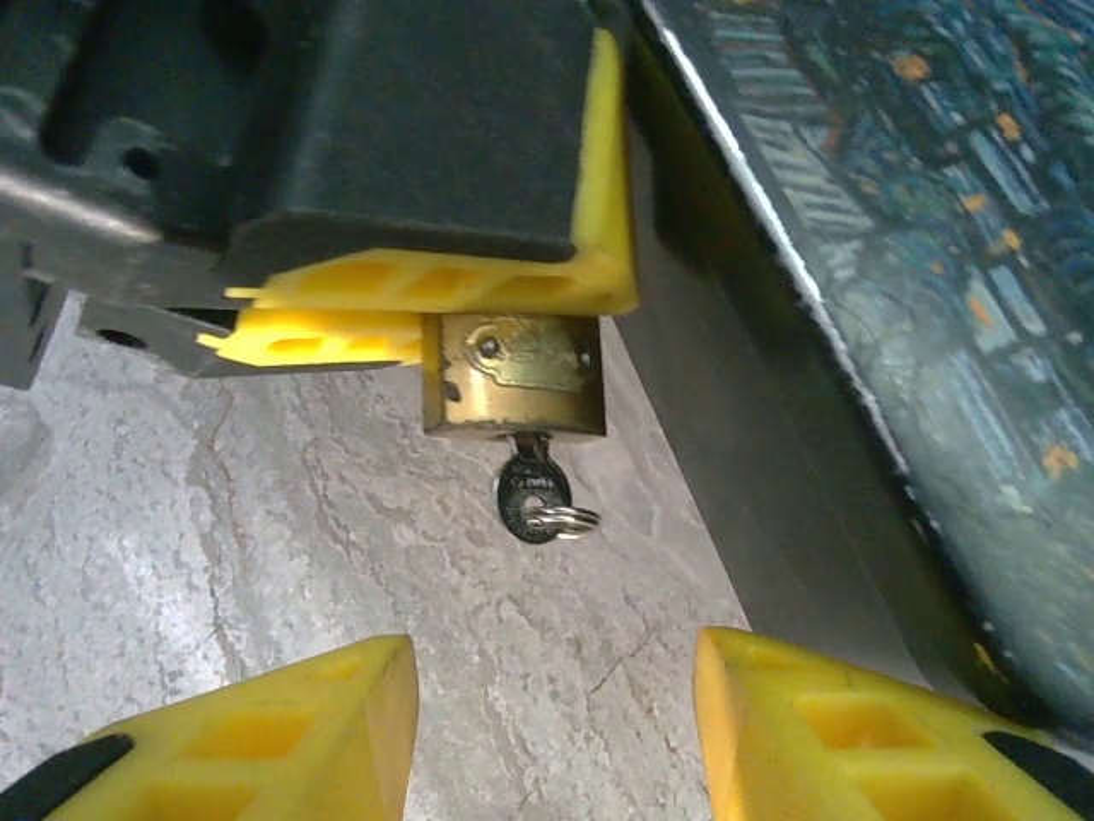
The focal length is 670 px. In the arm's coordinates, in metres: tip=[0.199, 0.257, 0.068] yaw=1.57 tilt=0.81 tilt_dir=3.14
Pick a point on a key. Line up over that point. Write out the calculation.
Key: pixel (539, 496)
Going straight down, the gripper lands at: (557, 661)
Gap right in the image ≈ -0.003 m
Gap up in the image ≈ 0.022 m
Image right, in the arm's axes = (cos(yaw), sin(yaw)) = (cos(1.57), sin(1.57)) = (0.001, 1.000)
Image up, in the arm's axes = (-sin(yaw), cos(yaw)) = (-1.000, 0.001)
Move = gap right × image right + gap up × image up = -0.003 × (0.001, 1.000) + 0.022 × (-1.000, 0.001) = (-0.022, -0.003) m
Goal = tip + move = (0.199, 0.257) + (-0.022, -0.003) = (0.177, 0.254) m
Distance to move = √((-0.022)² + (-0.003)²) = 0.022 m
Already lined up (within 0.02 m)? 0.022 ≥ 0.02, so no
